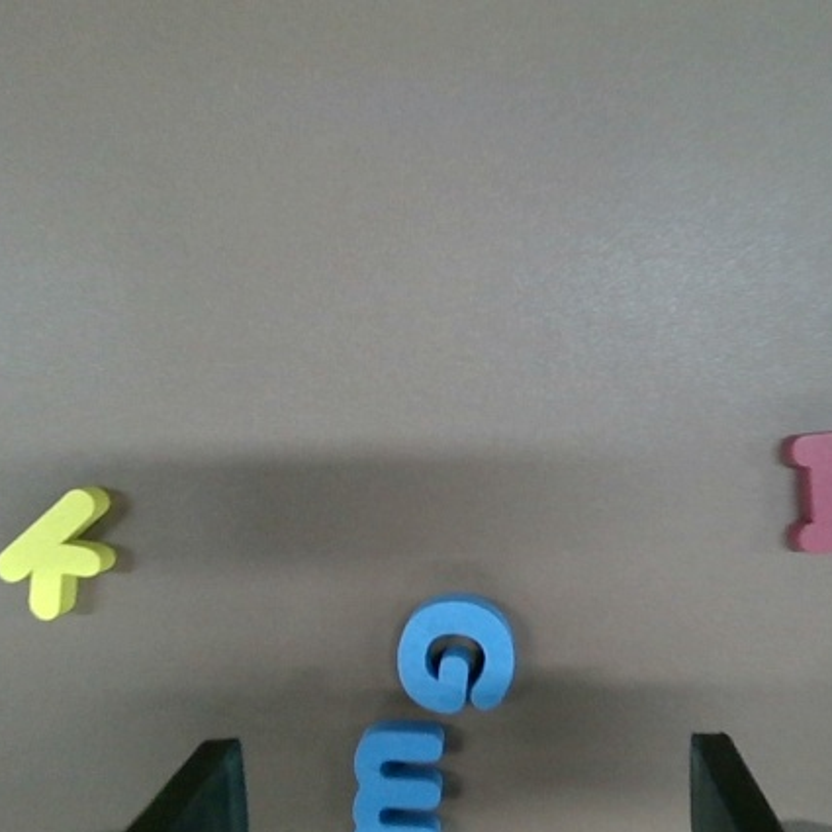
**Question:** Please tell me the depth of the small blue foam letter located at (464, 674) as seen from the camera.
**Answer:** Estimated at 20.2 cm.

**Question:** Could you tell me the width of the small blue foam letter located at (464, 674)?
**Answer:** Around 3.1 cm across.

